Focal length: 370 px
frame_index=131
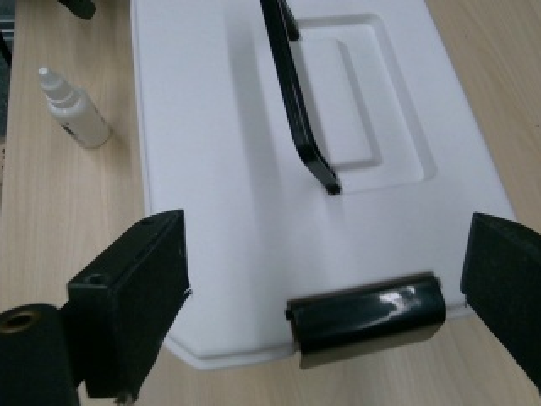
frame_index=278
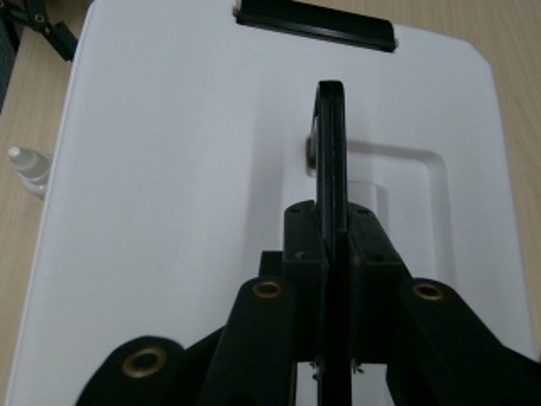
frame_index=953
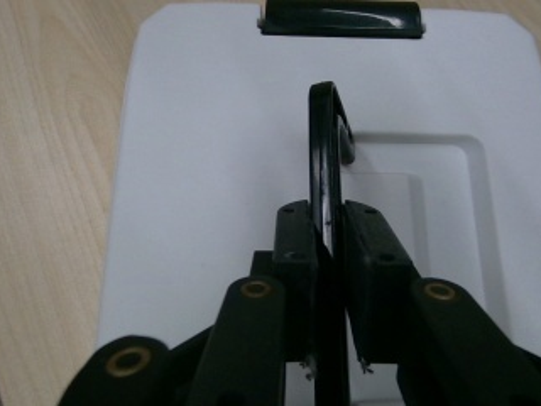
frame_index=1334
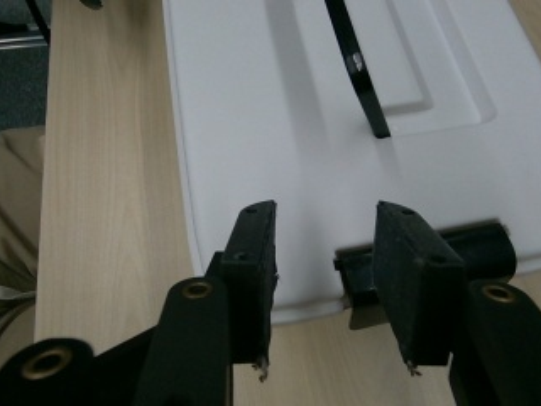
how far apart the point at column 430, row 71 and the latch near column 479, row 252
0.092 metres

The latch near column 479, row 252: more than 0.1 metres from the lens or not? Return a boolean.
true

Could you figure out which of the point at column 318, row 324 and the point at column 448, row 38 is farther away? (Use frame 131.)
the point at column 448, row 38

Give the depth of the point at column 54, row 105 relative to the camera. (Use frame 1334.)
0.345 metres

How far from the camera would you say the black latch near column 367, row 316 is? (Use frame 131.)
0.155 metres

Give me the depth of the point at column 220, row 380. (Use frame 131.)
0.278 metres

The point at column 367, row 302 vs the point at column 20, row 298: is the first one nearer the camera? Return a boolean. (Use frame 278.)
true

